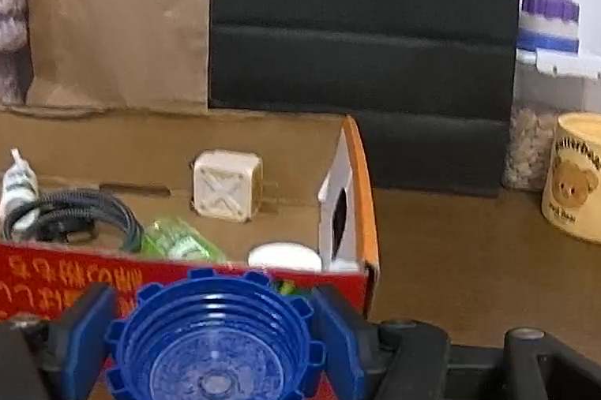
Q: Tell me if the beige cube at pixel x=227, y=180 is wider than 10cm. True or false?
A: false
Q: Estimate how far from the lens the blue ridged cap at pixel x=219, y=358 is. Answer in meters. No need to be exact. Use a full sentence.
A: The blue ridged cap at pixel x=219, y=358 has a depth from the camera of 0.12m.
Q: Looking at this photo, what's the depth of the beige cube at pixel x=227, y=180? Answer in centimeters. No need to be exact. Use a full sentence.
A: The beige cube at pixel x=227, y=180 sits 40cm from the camera.
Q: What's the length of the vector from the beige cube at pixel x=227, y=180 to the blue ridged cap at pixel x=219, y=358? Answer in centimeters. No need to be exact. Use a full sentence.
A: A straight line from the beige cube at pixel x=227, y=180 to the blue ridged cap at pixel x=219, y=358 would be 28cm long.
